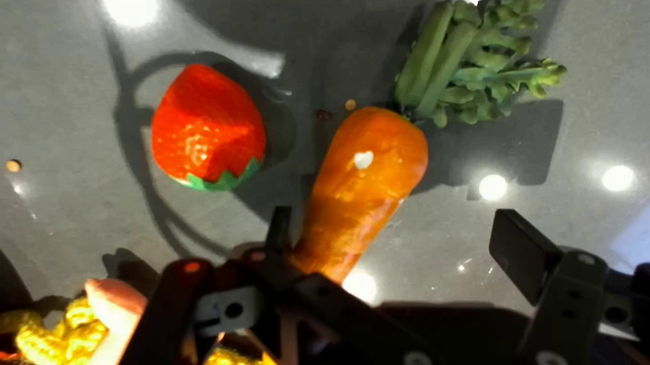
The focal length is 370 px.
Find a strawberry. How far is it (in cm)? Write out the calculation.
Pixel: (208, 137)
Edge pixels: (160, 104), (260, 163)
Apparent size = sqrt((260 - 160)**2 + (163 - 104)**2) = 116 px
Physical size ~ 4.4 cm
Depth = focal length * physical size / apparent size = 370 * 4.4 / 116 = 14.0 cm
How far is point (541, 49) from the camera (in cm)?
16.8
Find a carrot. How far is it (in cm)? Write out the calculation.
Pixel: (371, 174)
Edge pixels: (320, 171), (388, 219)
Apparent size = sqrt((388 - 320)**2 + (219 - 171)**2) = 83 px
Physical size ~ 3.4 cm
Depth = focal length * physical size / apparent size = 370 * 3.4 / 83 = 15.2 cm
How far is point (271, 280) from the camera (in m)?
0.10
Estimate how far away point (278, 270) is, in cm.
10.8
